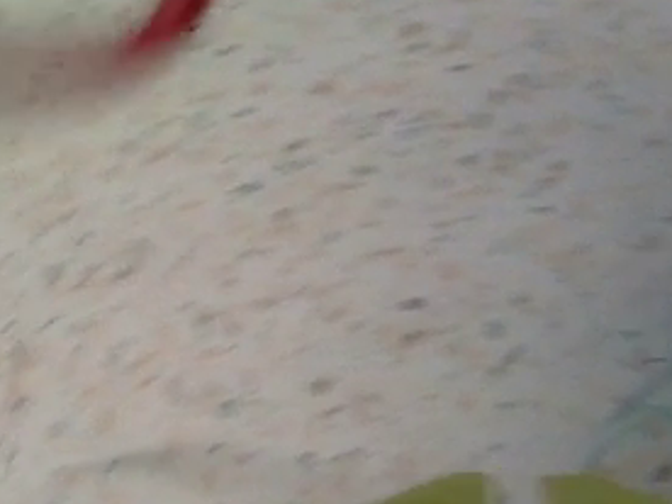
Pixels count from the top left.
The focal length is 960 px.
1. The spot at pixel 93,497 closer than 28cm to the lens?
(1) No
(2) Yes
(2)
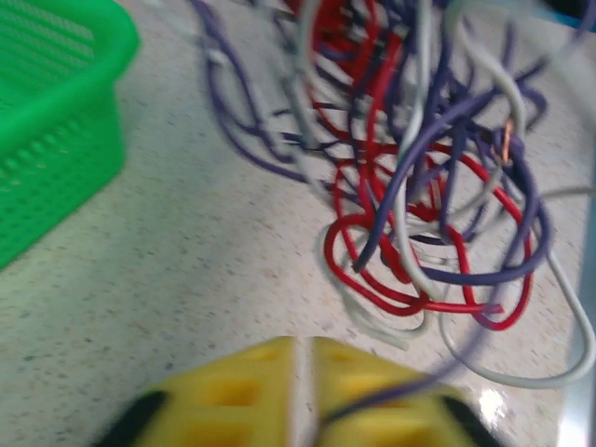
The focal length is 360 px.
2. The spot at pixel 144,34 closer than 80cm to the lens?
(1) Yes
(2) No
(1)
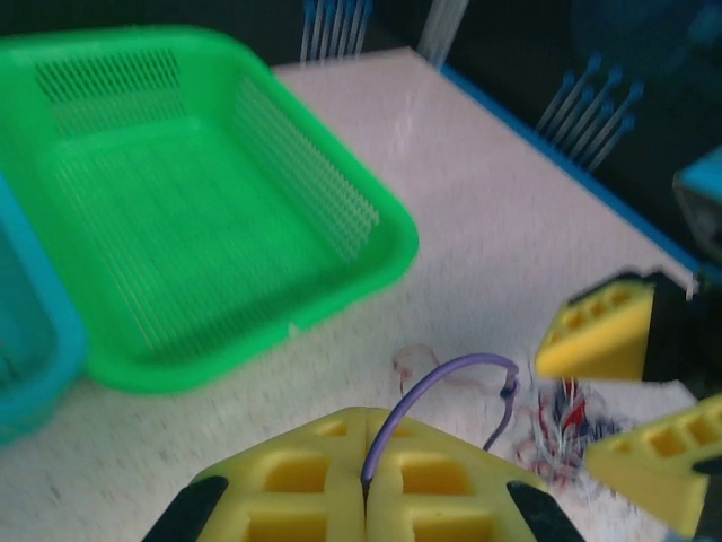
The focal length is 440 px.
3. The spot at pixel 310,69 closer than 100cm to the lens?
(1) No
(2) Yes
(2)
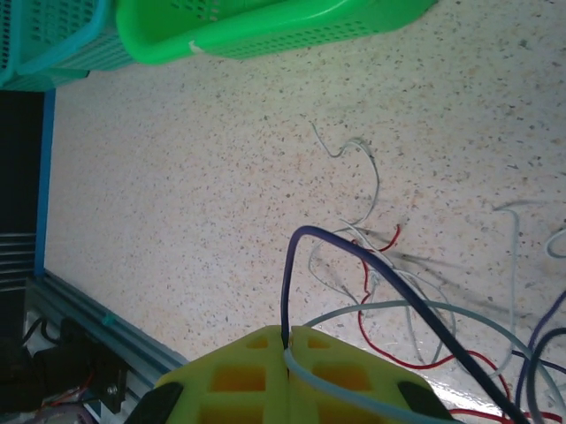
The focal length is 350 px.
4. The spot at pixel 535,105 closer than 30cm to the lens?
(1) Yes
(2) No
(1)
